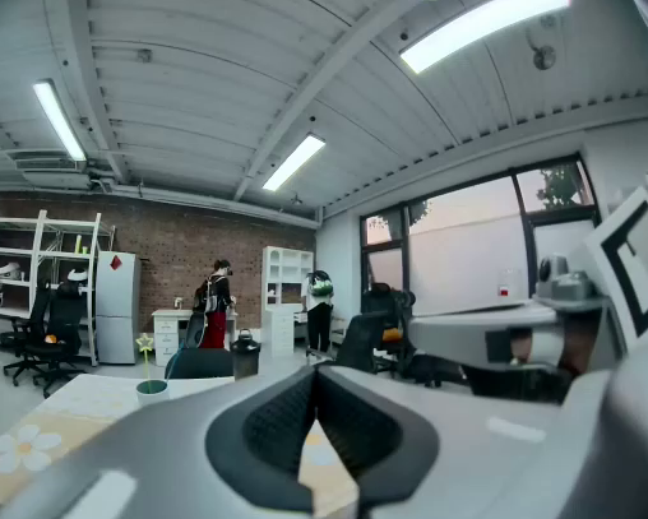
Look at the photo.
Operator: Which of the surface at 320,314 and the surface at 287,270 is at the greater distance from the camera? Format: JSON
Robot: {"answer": "surface at 287,270"}
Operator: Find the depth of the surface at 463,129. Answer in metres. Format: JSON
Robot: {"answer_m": 1.76}
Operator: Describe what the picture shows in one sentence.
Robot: A wide-angle view over a gripper shows an office-like room with a brick wall, large windows, desks, chairs, white shelves and two people standing in the background.
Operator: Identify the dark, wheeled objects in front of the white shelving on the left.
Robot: They are black office chairs.
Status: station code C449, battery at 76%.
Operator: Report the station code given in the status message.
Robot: The station code is C449.
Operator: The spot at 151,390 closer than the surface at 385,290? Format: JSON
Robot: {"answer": true}
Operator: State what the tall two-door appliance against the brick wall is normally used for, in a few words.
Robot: Keeping food and drinks cold.
